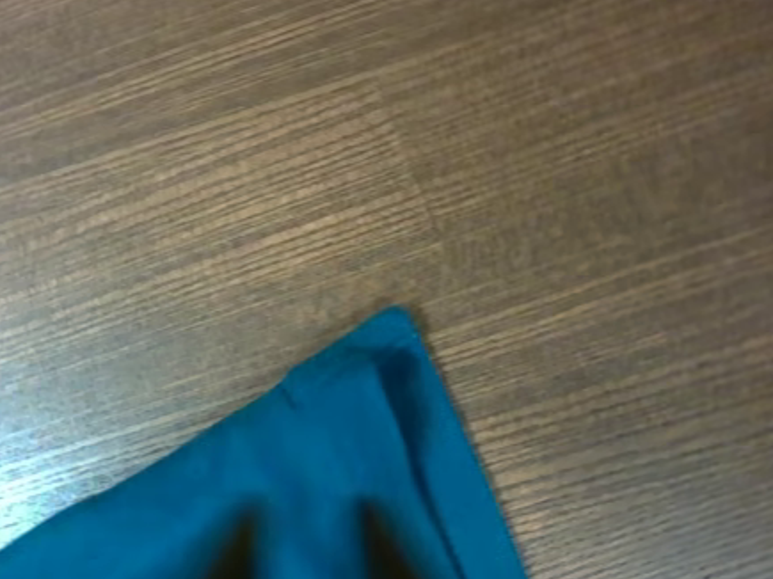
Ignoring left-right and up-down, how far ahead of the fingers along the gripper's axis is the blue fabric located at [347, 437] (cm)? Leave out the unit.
6.6

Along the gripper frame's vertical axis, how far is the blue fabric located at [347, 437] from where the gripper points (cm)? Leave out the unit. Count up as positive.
-3.3

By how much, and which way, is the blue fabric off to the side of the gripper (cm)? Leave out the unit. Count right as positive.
0.8

